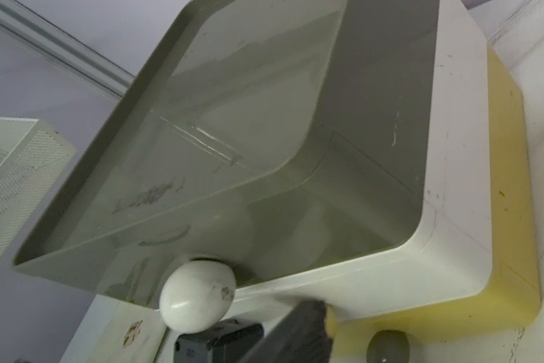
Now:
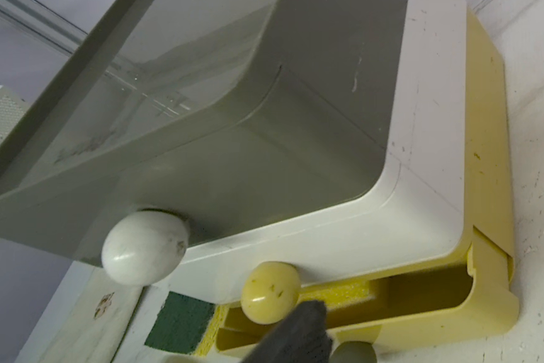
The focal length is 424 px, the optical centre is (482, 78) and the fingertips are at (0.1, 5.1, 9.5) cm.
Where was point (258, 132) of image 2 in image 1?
[309, 191]
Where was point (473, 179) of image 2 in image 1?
[499, 217]
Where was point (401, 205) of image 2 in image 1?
[437, 249]
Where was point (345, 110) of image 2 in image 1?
[385, 164]
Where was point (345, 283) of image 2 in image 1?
[381, 318]
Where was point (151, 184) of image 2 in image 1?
[203, 236]
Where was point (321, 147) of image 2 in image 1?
[367, 203]
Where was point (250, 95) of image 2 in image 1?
[305, 161]
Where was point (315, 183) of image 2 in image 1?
[359, 233]
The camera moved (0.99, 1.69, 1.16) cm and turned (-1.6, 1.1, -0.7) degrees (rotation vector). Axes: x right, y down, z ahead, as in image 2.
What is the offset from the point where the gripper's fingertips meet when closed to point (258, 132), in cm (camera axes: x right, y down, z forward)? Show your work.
Same point in image 1: (309, 191)
Lens distortion: small, but non-square pixels can throw off triangulation
Depth by eye ≈ 14.3 cm
Right of the camera = (x - centre x) * depth / focal length = (258 - 482) * 14.3 / 424 = -7.6 cm
Down from the camera = (y - centre y) * depth / focal length = (132 - 78) * 14.3 / 424 = 1.8 cm
Offset = (right, down, depth) - fingertips = (-7.6, 1.8, 14.3) - (0.1, 5.1, 9.5) = (-7.7, -3.3, 4.8) cm
Is that point where the fingertips would close? no
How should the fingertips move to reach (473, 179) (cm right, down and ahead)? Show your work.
Same point in image 1: (499, 217)
Lens distortion: small, but non-square pixels can throw off triangulation
Depth by eye ≈ 25.7 cm
Right of the camera ≈ -0.5 cm
Down from the camera ≈ 5.7 cm
Offset = (right, down, depth) - fingertips = (-0.5, 5.7, 25.7) - (0.1, 5.1, 9.5) = (-0.6, 0.6, 16.2) cm
Is that point where the fingertips would close? no
